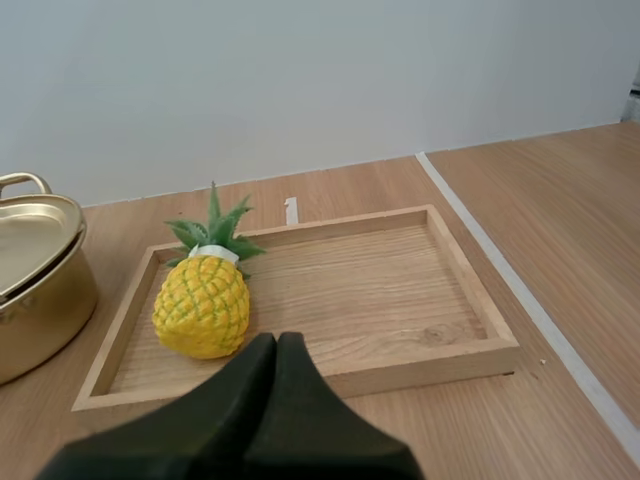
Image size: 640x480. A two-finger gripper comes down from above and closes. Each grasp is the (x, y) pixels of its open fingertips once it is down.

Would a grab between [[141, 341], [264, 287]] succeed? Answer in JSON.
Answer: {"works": true}

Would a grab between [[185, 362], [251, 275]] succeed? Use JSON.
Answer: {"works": true}

